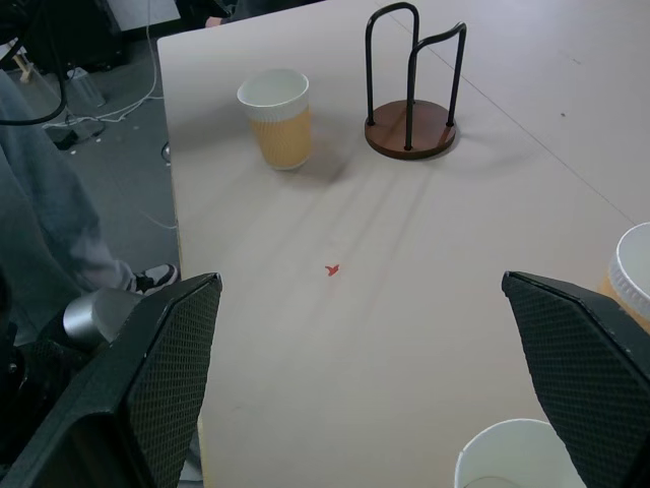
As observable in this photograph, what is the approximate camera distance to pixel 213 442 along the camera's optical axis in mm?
267

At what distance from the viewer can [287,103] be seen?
379 millimetres

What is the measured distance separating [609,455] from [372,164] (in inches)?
15.21

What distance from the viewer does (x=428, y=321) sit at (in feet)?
1.007

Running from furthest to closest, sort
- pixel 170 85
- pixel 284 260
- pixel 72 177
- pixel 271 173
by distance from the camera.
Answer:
pixel 72 177 → pixel 170 85 → pixel 271 173 → pixel 284 260

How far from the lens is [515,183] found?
39.3 cm

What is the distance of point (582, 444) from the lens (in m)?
0.073

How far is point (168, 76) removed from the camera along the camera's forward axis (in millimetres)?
607

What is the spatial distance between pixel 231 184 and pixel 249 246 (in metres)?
0.095

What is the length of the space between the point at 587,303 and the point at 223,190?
0.393 m

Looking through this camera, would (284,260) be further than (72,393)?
Yes

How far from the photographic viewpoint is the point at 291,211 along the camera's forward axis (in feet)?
1.308

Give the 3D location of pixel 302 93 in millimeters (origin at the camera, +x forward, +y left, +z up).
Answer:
(383, 18, 145)

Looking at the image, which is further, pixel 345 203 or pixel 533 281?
pixel 345 203

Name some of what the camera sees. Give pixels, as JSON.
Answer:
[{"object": "grey floor", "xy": [112, 173]}]

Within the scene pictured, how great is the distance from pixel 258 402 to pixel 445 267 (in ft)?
0.601

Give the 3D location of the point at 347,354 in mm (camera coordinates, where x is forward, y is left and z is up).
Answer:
(297, -20, -81)

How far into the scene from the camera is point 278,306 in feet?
1.076
